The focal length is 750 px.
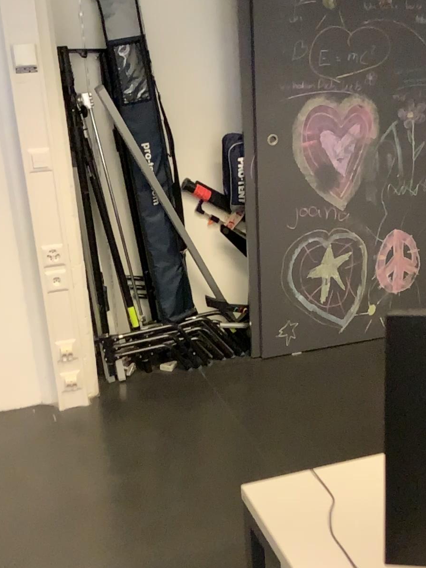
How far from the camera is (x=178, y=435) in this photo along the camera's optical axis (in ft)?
9.95

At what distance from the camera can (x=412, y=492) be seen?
95cm

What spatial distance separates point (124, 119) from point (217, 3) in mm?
692

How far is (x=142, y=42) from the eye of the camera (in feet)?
10.8

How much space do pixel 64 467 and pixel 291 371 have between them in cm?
120

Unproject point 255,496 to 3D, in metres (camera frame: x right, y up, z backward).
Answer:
(0.08, -0.39, -1.38)

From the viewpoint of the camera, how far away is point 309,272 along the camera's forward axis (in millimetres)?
3594

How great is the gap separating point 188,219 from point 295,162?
0.61 meters

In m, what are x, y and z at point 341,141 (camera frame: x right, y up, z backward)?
(0.58, 0.65, -3.44)

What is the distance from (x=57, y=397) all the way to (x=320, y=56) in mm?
1885

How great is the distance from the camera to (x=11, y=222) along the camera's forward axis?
121 inches

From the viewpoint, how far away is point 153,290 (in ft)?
11.7

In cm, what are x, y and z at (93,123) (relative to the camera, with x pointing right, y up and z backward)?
(-51, 68, -323)

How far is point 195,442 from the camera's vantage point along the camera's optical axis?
2973 mm

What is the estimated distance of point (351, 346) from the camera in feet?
12.3

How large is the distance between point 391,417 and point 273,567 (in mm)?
889

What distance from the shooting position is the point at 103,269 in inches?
133
